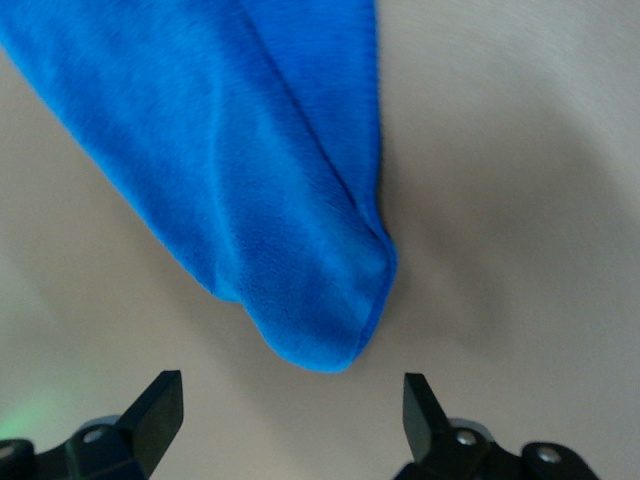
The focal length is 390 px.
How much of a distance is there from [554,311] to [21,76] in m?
0.314

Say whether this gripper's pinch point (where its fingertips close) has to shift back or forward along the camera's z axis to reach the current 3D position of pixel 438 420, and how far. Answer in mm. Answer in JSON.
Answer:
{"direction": "back", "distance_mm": 49}

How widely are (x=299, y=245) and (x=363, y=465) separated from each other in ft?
0.476

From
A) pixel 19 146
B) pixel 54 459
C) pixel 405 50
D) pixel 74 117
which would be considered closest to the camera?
pixel 54 459

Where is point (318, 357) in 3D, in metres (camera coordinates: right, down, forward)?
(-0.002, 0.060, 0.202)

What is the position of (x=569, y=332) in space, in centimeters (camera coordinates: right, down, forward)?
(10.6, 3.9, 16.5)

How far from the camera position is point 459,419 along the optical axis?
18.8cm

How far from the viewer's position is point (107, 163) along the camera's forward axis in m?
0.211

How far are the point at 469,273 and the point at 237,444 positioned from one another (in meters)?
0.202

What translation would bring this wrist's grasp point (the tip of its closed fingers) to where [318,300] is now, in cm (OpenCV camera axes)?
(0.9, -3.0, 3.3)

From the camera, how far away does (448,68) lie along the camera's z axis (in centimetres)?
14.8

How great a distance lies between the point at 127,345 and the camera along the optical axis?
276 millimetres

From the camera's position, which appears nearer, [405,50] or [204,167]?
[405,50]

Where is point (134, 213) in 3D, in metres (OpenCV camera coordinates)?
(-0.113, -0.017, 0.232)

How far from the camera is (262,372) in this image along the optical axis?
0.778 ft

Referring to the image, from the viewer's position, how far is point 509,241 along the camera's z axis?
0.162 m

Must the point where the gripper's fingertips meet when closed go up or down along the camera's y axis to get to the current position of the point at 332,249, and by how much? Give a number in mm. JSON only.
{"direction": "up", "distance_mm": 56}

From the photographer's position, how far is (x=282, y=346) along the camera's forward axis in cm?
20.3

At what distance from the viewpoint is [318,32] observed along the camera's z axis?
0.523ft

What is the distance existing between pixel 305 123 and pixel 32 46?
5.95 inches

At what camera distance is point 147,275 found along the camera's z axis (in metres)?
0.245

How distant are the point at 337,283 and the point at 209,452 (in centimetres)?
18.6

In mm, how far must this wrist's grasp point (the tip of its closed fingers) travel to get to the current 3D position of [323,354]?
39

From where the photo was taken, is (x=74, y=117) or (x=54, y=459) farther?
(x=74, y=117)

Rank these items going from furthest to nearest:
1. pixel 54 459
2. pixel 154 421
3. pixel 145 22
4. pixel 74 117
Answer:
pixel 74 117 → pixel 145 22 → pixel 154 421 → pixel 54 459

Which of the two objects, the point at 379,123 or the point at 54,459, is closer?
the point at 54,459
